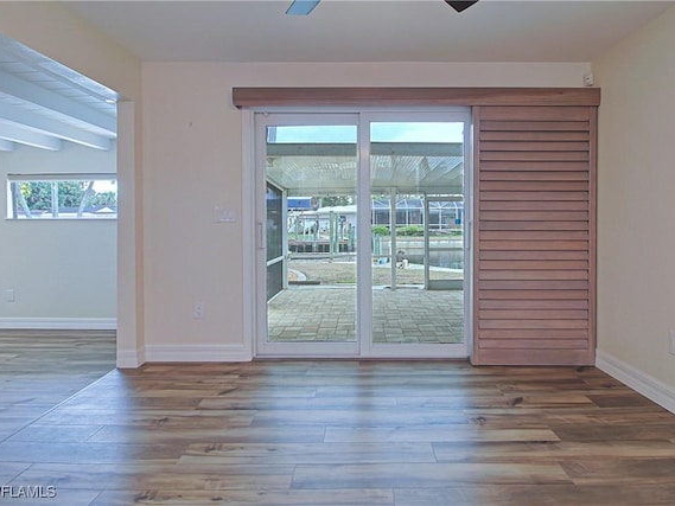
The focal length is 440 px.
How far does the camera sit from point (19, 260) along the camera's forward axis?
197 inches

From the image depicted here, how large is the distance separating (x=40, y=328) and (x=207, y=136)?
10.5ft

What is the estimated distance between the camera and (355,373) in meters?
3.21

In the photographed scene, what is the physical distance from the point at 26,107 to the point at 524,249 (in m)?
4.20

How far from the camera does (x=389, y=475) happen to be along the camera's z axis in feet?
6.15

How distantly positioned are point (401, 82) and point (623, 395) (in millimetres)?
2677

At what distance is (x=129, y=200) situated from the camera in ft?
11.0

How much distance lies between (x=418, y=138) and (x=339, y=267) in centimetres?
124

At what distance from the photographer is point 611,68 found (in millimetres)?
3065

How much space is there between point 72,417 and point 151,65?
8.42 ft

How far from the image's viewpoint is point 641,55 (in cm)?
274

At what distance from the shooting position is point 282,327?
12.1ft

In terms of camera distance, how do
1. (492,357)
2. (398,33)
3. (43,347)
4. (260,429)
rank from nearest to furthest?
1. (260,429)
2. (398,33)
3. (492,357)
4. (43,347)

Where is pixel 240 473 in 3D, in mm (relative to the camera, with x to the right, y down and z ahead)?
(-425, 968, 1926)

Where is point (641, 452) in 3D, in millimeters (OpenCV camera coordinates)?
(1454, 954, 2029)

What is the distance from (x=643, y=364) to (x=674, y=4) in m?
2.17

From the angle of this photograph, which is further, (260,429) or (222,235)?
(222,235)

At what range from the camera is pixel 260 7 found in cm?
253

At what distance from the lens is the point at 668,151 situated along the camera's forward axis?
2.50m

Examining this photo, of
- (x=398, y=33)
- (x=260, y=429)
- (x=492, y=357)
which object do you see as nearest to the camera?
(x=260, y=429)

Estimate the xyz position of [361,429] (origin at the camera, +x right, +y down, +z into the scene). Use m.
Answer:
(0.13, 0.94, 2.31)

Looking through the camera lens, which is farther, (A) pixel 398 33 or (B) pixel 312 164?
(B) pixel 312 164
